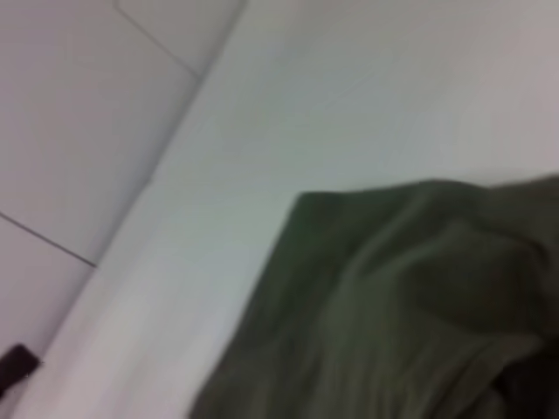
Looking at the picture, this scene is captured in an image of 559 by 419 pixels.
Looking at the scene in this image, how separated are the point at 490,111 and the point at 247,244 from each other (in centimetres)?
25.4

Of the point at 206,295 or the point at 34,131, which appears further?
the point at 34,131

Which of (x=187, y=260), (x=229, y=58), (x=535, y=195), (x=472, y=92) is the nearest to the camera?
(x=535, y=195)

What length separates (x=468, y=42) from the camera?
44.4cm

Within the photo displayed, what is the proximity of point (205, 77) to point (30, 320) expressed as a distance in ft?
1.724

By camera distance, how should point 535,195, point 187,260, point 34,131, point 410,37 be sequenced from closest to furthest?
point 535,195 → point 410,37 → point 187,260 → point 34,131

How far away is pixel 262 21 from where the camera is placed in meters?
0.924

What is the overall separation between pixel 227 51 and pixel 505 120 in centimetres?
71.8

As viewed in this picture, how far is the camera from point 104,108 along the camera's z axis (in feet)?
2.893

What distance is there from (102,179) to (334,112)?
48.1 cm

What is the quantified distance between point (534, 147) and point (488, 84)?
0.087 meters

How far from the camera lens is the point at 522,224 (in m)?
0.285

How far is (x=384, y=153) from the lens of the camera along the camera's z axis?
440mm

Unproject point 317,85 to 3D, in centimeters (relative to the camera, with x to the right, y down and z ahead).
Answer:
(3.8, -14.6, 61.3)

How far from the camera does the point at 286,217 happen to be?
1.574ft

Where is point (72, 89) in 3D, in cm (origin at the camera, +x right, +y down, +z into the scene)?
(-33.7, -19.5, 85.1)

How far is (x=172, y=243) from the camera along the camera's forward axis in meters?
0.668

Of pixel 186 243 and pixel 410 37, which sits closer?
pixel 410 37

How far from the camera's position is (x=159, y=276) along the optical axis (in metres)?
0.639

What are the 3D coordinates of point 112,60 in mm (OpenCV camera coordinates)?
(-289, -253, 894)

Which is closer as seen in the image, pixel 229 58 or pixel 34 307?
pixel 34 307

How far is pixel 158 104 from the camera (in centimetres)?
94.6

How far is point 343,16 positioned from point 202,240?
33.3 cm
